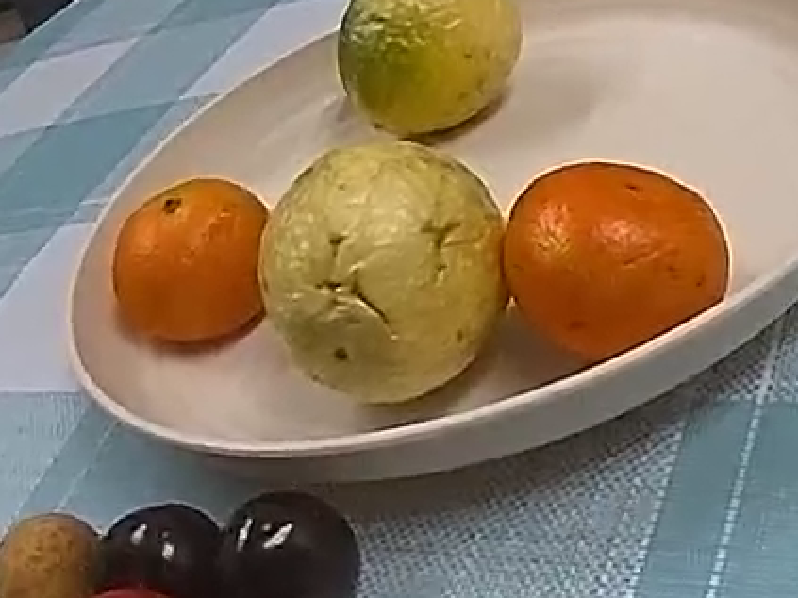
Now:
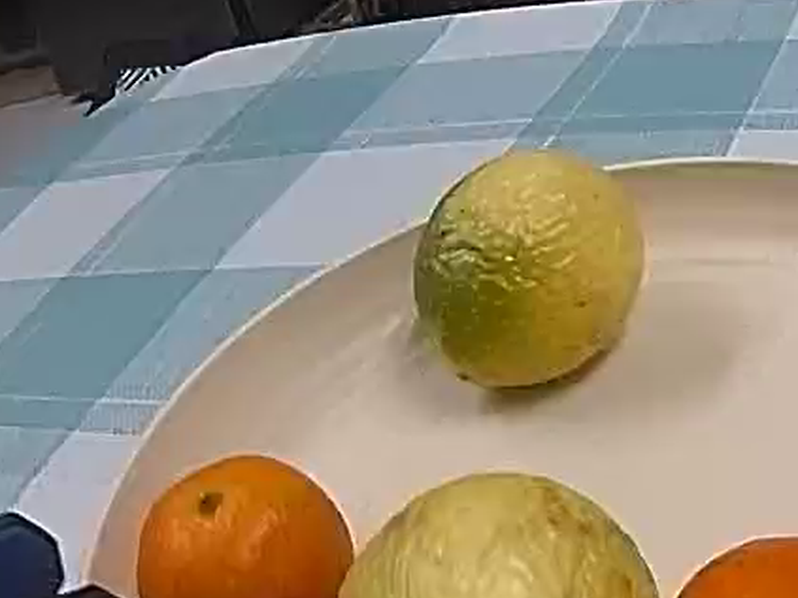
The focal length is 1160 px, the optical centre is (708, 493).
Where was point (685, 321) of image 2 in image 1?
[560, 84]
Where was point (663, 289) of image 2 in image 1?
[542, 61]
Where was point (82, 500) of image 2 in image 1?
[69, 260]
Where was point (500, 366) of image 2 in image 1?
[407, 115]
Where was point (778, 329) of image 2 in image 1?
[633, 78]
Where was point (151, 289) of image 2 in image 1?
[125, 124]
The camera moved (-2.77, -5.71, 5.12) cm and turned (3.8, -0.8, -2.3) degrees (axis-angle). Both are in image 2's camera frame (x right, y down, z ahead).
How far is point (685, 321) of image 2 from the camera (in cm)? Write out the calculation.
Match in image 1: (560, 84)
Lens distortion: too large to triangulate
Depth ≈ 26.9 cm
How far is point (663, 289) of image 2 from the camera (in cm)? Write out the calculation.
Match in image 1: (542, 61)
Lens distortion: too large to triangulate
Depth ≈ 27.8 cm
